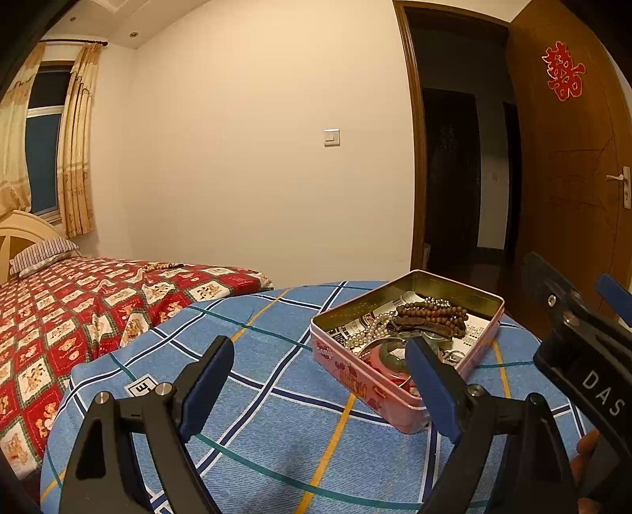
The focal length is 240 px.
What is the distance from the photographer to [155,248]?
1.74 m

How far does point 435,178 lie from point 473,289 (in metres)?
2.71

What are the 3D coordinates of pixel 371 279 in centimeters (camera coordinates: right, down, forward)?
(31.0, 3.9, 141.2)

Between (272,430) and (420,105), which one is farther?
(420,105)

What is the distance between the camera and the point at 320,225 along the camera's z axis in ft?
4.50

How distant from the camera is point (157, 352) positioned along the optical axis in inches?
9.59

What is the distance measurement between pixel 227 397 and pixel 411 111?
140.2cm

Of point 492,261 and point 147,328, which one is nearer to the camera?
point 147,328

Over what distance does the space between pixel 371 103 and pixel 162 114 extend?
1.57 meters

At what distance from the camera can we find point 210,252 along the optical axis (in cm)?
161.7

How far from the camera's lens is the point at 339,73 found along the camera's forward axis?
3.356ft

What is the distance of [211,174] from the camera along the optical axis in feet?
4.62

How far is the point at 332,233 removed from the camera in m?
1.37

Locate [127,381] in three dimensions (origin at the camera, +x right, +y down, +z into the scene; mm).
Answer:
(-210, 120, 186)

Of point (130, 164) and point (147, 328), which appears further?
point (130, 164)

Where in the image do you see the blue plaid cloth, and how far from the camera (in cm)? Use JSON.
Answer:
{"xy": [276, 414], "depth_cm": 18.7}

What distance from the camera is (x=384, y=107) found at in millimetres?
1051

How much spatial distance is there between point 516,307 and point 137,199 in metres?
3.10
